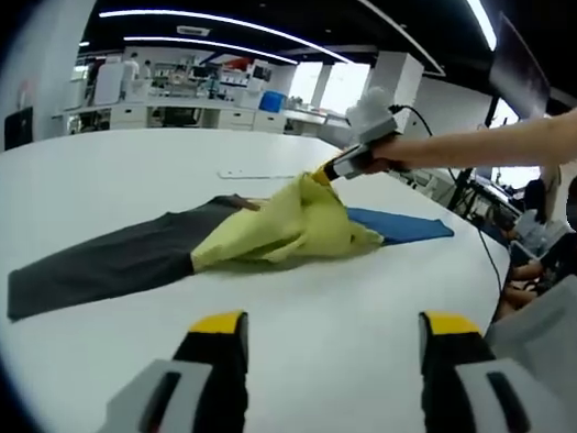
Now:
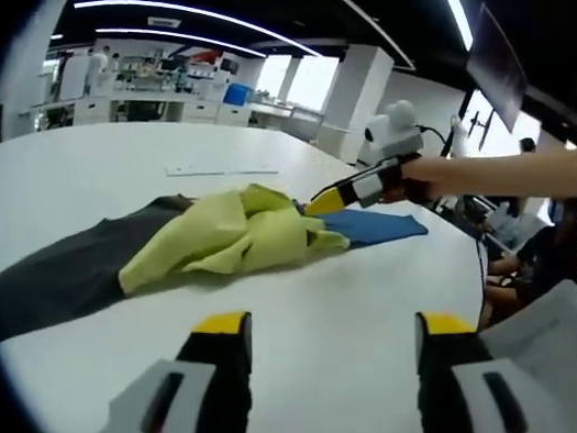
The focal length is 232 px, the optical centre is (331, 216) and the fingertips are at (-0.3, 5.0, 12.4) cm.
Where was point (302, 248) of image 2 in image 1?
[345, 244]
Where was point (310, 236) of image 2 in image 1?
[353, 237]
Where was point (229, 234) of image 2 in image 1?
[286, 228]
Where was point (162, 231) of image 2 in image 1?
[224, 223]
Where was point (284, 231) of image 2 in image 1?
[333, 228]
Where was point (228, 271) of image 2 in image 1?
[283, 259]
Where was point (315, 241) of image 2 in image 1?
[356, 238]
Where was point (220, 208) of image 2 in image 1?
[278, 206]
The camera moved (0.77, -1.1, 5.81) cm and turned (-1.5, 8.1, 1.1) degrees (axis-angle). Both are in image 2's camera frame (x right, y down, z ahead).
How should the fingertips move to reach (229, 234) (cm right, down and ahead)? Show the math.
Match in image 1: (286, 228)
Lens distortion: too large to triangulate
Depth ≈ 23.6 cm
Right of the camera ≈ -11.2 cm
Down from the camera ≈ 2.0 cm
Offset = (right, down, depth) - fingertips = (-11.2, 2.0, 23.6) - (-0.3, 5.0, 12.4) = (-10.9, -3.0, 11.2) cm
Between the fingers? no
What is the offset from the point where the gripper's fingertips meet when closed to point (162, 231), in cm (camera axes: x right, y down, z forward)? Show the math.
Match in image 1: (224, 223)
Lens distortion: too large to triangulate
Depth ≈ 19.6 cm
Right of the camera ≈ -17.8 cm
Down from the camera ≈ 1.5 cm
Offset = (right, down, depth) - fingertips = (-17.8, 1.5, 19.6) - (-0.3, 5.0, 12.4) = (-17.5, -3.5, 7.2) cm
Between the fingers? no
